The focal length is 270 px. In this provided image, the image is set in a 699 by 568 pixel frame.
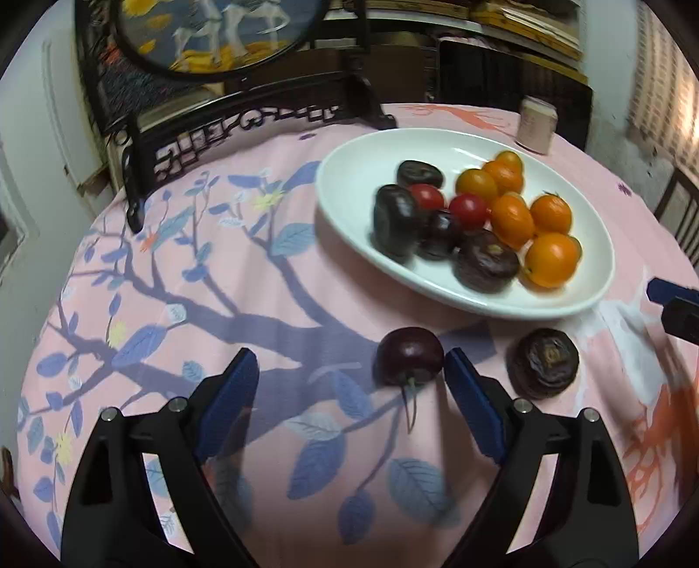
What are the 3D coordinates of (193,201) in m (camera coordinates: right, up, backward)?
(-0.172, 0.084, -0.252)

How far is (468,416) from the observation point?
84mm

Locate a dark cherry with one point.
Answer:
[410,356]

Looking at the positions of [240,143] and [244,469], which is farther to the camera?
[240,143]

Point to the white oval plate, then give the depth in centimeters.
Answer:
[350, 175], 21.8 centimeters

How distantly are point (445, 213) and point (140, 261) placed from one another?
10.40 inches

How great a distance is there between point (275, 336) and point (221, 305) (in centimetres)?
4.8

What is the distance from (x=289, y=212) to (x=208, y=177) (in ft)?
0.512

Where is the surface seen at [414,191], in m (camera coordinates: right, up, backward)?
(0.045, 0.059, -0.175)

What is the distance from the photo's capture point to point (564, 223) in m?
0.154

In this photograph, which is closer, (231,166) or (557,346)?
(557,346)

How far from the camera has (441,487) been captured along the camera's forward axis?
87mm

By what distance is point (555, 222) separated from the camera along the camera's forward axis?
155 millimetres

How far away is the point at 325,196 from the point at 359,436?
139mm

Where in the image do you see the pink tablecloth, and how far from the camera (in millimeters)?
(262, 262), 180 millimeters

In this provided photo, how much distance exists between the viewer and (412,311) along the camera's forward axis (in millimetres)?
150

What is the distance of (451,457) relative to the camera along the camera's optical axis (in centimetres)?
9.6

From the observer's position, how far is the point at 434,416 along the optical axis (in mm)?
110

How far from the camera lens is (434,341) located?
4.51 inches

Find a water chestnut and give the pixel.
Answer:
(545,363)

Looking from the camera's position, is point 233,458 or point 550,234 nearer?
point 233,458
